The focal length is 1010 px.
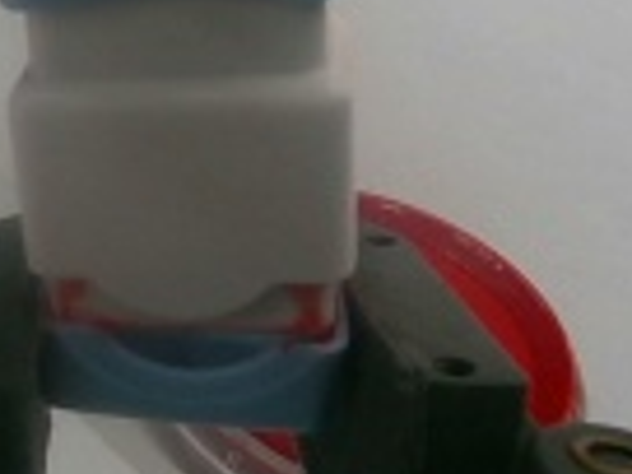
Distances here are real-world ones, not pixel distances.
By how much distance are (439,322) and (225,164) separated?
0.072 feet

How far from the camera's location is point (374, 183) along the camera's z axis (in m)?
0.253

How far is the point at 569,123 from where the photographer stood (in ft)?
0.995

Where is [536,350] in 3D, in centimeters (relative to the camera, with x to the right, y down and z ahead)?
(3.9, 2.1, 19.8)

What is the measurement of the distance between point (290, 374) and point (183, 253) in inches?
0.57

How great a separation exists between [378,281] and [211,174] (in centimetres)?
2.1

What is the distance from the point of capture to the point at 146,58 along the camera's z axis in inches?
2.70

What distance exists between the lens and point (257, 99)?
2.78 inches

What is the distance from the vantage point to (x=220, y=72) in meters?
0.070

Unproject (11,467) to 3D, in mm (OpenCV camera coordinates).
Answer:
(-21, 16, 66)

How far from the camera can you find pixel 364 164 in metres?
0.259

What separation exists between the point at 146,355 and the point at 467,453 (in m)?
0.024

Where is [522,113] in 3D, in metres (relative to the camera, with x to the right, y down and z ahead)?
(0.055, -0.034, 0.301)

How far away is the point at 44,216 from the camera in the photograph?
71 mm

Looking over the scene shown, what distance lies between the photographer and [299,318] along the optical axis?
3.19 inches

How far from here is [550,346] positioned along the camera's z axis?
7.84 inches
